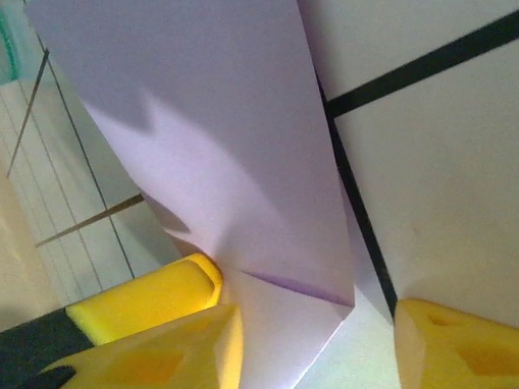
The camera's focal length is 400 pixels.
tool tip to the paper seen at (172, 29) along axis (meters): 0.051
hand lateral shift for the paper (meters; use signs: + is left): 0.040
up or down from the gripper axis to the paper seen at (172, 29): up
